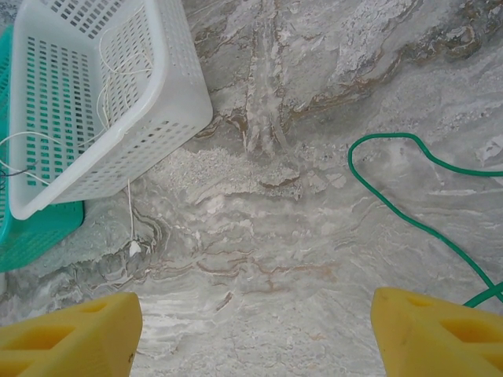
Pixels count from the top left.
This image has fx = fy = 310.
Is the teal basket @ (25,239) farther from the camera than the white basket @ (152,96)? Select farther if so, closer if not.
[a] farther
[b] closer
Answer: [a]
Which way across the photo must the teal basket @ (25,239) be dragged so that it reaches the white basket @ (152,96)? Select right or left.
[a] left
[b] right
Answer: [b]
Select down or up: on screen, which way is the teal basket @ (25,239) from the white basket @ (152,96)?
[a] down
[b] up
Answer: [a]
